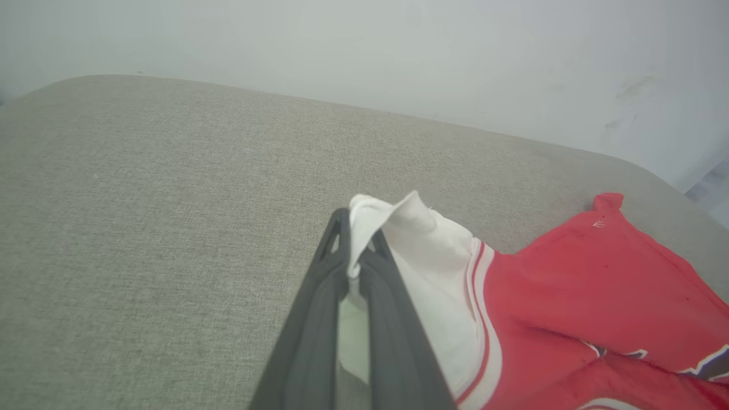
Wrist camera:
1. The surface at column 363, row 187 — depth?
That's 10.8 in.
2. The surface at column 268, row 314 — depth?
That's 6.8 in.
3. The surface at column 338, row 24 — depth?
That's 20.8 in.
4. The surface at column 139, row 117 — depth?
That's 11.8 in.
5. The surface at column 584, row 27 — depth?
That's 21.9 in.
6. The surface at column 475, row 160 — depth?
That's 14.6 in.
